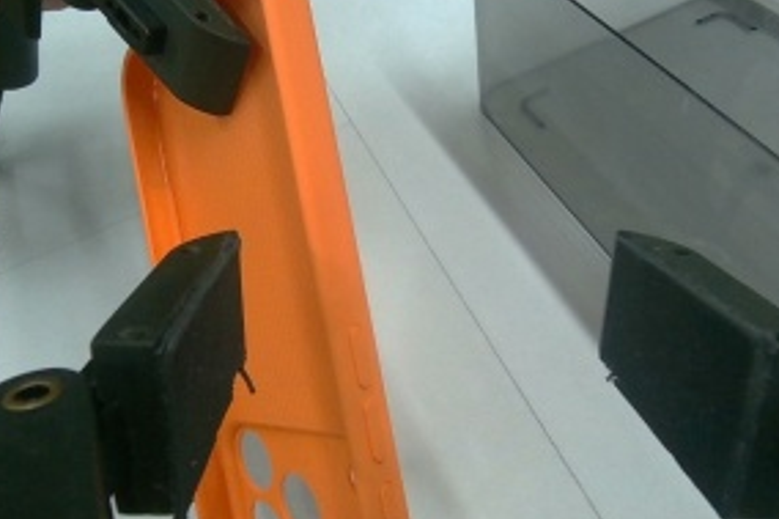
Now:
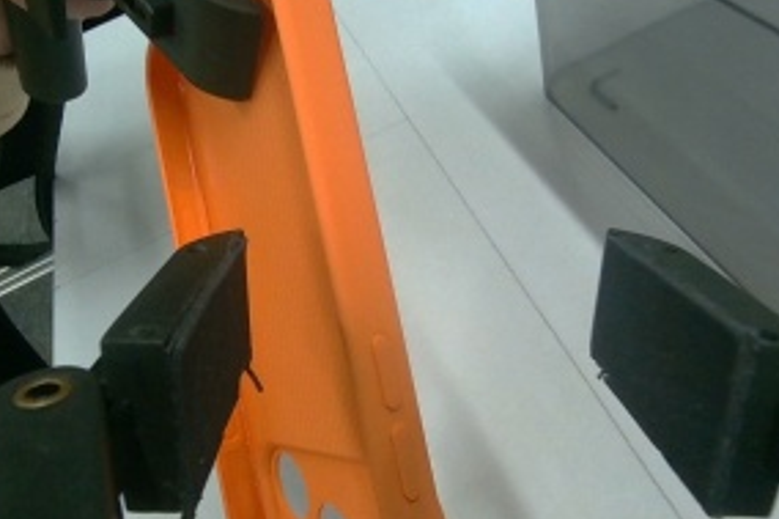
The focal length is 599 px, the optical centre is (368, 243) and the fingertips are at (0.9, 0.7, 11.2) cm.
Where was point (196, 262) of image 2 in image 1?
[188, 263]
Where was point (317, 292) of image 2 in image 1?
[293, 287]
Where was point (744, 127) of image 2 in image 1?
[649, 154]
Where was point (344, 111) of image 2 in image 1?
[328, 134]
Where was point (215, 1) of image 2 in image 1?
[209, 30]
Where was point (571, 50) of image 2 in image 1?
[505, 69]
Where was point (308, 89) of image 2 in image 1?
[298, 114]
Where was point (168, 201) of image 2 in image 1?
[142, 201]
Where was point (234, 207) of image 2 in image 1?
[208, 208]
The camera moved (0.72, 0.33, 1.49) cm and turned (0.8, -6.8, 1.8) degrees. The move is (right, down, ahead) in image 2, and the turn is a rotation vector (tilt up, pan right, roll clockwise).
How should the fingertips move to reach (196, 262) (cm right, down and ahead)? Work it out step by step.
In image 1: (188, 263)
Lens distortion: small
Without the rotation = (188, 263) rotated by (-0.8, 6.8, -1.8) degrees = (264, 275)
Parallax in x = 264 - 196 = 68 px
Pixels from centre = 264 - 368 = -104 px
Depth = (focal length × move right - pixels from centre × move ahead) / parallax = (599 × 0.72 - (-104) × 1.49) / 68 = (431.28 - (-154.96)) / 68 = 586.24 / 68 = 8.6 cm
Right of the camera = (x - centre x) × depth / focal length = (196 - 368) × 8.6 / 599 = -2.5 cm
Down from the camera = (y - centre y) × depth / focal length = (262 - 243) × 8.6 / 599 = 0.3 cm
Offset = (right, down, depth) - fingertips = (-2.5, 0.3, 8.6) - (0.9, 0.7, 11.2) = (-3.4, -0.4, -2.6) cm
Would the fingertips close on that exact spot? maybe
